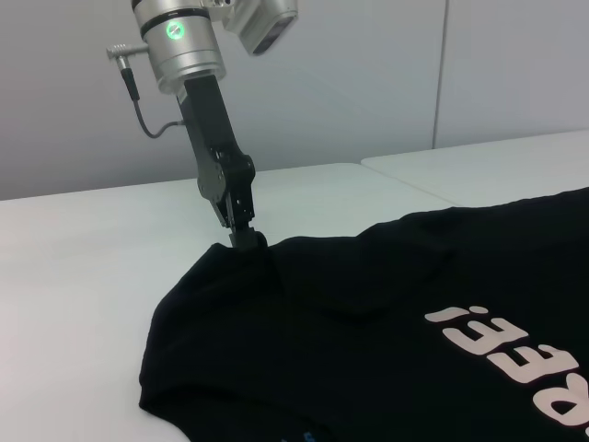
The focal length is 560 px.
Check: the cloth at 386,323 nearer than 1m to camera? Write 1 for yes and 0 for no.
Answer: 1
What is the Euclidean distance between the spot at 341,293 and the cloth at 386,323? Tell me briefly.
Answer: 0.054m
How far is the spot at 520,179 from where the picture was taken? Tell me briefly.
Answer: The depth is 0.787m.
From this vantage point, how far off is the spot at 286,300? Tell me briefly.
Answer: The depth is 0.438m.
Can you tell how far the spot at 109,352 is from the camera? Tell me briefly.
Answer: Around 0.385m.
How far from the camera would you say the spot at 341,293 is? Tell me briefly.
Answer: It's 0.450m away.
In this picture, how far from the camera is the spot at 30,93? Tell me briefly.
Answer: It's about 0.781m away.
